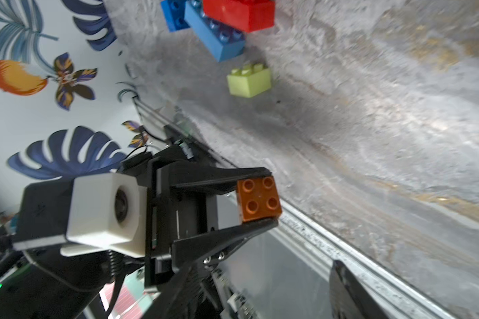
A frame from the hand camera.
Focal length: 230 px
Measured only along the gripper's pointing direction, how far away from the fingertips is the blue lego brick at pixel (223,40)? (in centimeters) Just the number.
17.5
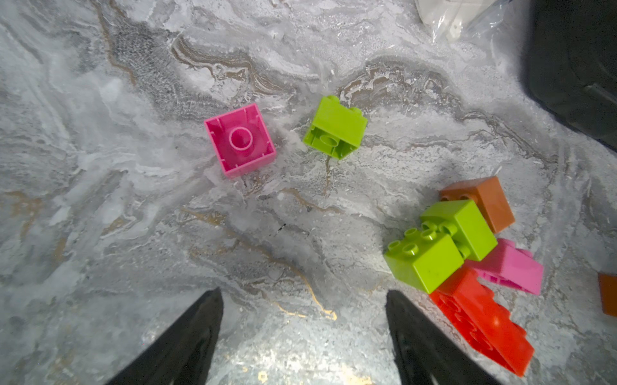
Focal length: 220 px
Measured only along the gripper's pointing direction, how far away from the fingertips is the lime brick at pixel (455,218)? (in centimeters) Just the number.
4.9
